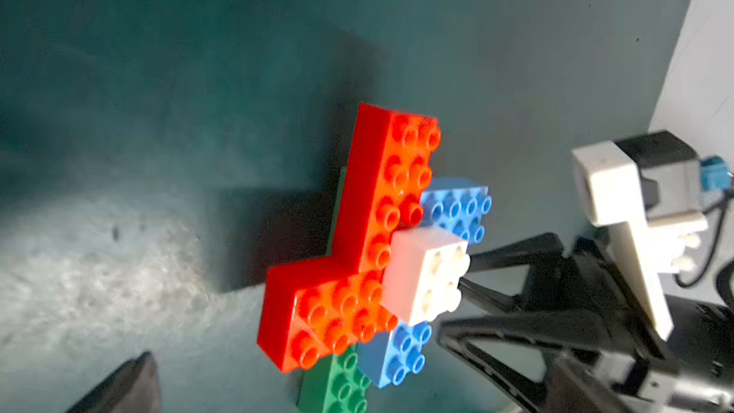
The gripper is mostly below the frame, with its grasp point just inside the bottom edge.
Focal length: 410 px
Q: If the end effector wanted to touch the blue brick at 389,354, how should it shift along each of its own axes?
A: right 1.6 centimetres, down 7.5 centimetres, forward 7.0 centimetres
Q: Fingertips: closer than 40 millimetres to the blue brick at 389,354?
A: no
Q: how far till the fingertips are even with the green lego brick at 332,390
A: 6.6 centimetres
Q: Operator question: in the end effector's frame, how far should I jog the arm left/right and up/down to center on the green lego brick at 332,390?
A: left 1.1 centimetres, down 9.4 centimetres
